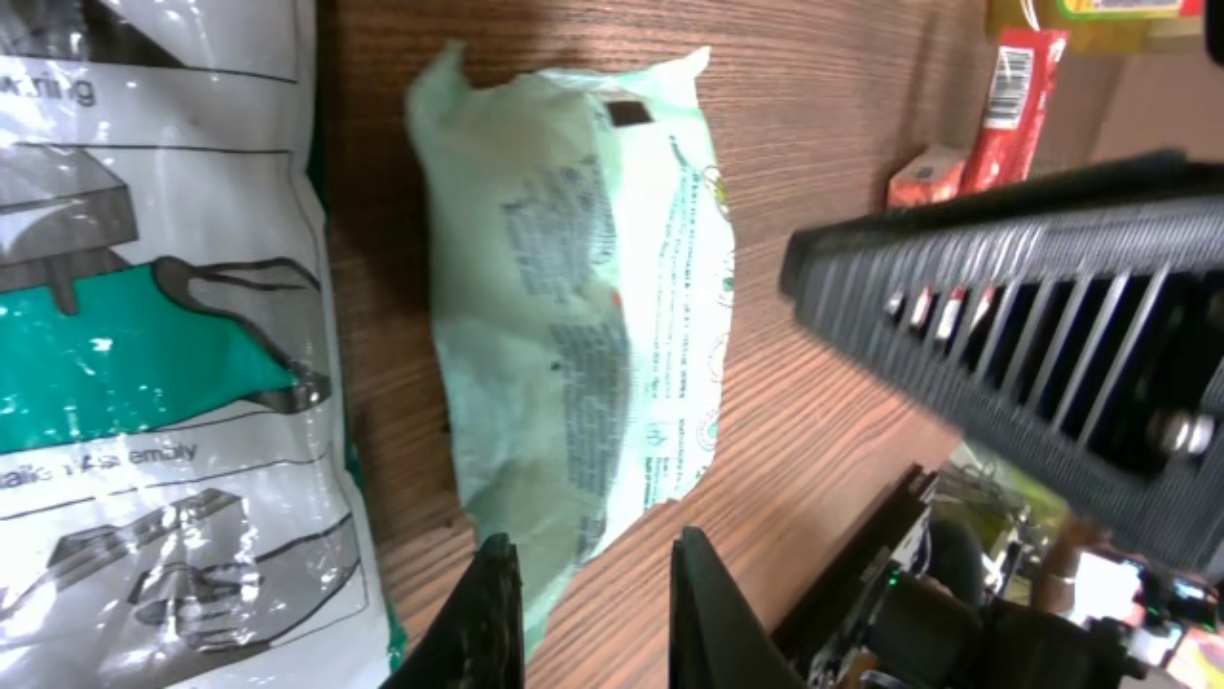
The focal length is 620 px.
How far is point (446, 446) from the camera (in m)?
0.144
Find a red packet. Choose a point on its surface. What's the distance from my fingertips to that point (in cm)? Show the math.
Where the fingertips would meet: pixel (606, 566), depth ~ 9.5 cm
Red packet: pixel (1029, 48), depth ~ 25.8 cm
Forward = object depth - fingertip depth = 25.8 - 9.5 = 16.3 cm
Right of the fingertips ~ 17.6 cm
Down from the fingertips ~ -15.9 cm
Distance = sqrt(forward**2 + right**2 + down**2) = sqrt(16.3**2 + 17.6**2 + (-15.9)**2) = 28.8 cm
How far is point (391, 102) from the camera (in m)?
0.109
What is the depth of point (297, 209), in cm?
9.2
